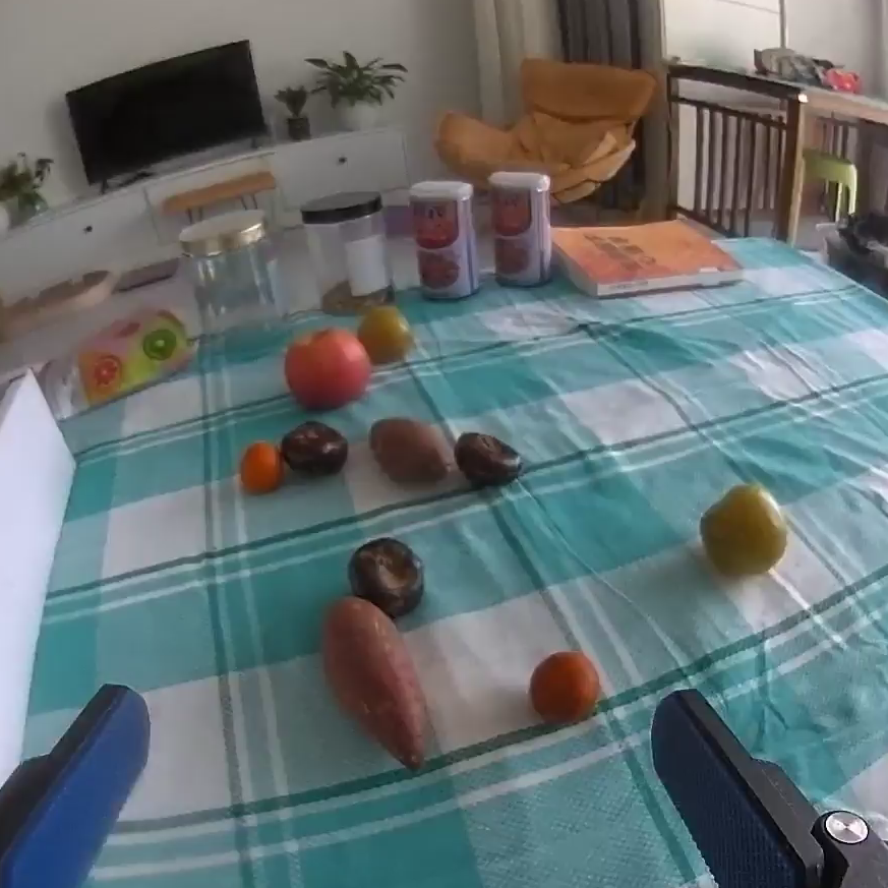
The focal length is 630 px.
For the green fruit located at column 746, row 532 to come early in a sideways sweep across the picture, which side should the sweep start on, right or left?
right
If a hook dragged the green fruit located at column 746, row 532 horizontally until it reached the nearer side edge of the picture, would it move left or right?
right
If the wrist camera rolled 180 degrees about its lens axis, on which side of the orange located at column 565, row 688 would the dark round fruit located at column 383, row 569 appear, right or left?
right
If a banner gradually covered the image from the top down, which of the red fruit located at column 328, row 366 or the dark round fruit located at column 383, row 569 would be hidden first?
the red fruit
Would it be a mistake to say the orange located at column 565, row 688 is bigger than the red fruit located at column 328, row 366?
yes
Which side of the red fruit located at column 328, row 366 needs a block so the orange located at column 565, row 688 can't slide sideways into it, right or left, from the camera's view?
right
